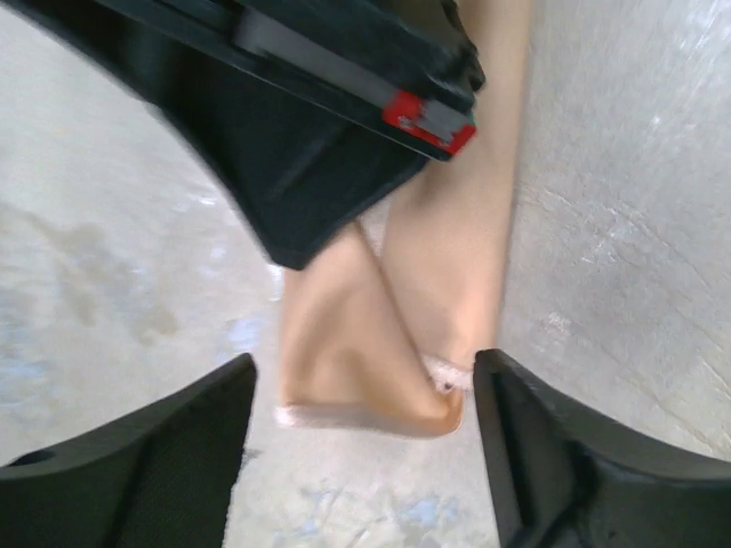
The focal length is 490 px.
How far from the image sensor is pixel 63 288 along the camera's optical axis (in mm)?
219

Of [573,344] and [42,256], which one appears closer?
[573,344]

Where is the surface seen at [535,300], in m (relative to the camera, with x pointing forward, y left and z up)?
(0.185, -0.066, -0.010)

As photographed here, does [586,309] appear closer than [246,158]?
No

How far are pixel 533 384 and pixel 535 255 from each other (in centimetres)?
7.7

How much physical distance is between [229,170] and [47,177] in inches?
4.40

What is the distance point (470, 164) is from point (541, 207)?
0.032m

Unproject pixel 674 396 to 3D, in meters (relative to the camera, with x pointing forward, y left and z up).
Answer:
(0.190, -0.126, -0.050)

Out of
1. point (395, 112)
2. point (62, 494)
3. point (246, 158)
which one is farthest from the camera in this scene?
point (246, 158)

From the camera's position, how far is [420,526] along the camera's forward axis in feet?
0.784

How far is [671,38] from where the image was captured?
145 millimetres

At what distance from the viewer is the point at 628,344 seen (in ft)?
0.607

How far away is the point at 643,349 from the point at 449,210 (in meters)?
0.096

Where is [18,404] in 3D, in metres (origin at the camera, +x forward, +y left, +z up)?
(0.250, 0.170, -0.064)

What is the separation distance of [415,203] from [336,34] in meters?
0.095

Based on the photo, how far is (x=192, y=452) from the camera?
104mm

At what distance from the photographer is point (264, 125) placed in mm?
122

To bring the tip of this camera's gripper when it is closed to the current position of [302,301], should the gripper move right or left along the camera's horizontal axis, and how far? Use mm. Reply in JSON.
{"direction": "left", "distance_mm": 24}

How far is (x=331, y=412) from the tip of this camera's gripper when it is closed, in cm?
3.5

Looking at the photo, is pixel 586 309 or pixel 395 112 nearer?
pixel 395 112

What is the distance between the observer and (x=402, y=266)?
182 millimetres

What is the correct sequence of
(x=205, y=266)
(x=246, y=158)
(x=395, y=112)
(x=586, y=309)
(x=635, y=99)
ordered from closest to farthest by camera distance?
(x=395, y=112)
(x=246, y=158)
(x=635, y=99)
(x=586, y=309)
(x=205, y=266)

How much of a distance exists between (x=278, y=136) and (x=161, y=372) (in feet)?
0.485

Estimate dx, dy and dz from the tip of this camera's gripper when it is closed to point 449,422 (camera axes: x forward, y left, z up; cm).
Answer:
(3.6, -3.0, -3.0)

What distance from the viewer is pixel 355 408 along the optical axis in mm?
172

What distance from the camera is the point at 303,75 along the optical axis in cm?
9.0

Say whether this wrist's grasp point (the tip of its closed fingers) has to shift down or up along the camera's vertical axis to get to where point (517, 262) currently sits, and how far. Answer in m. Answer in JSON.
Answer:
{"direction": "up", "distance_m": 0.031}
